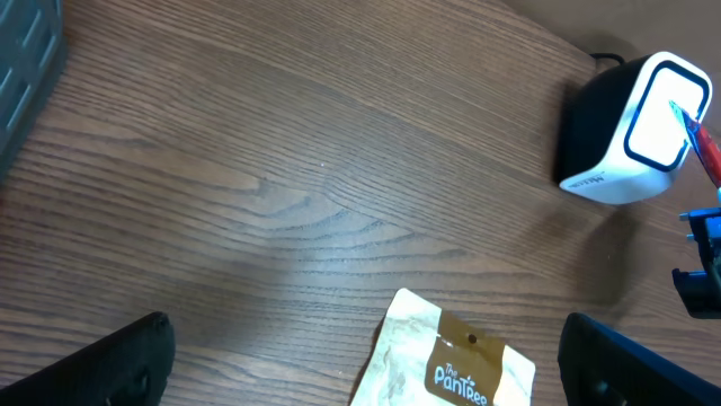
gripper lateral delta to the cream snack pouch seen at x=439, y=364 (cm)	6 to the right
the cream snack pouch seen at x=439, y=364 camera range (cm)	28
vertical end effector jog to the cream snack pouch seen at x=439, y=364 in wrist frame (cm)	17 down
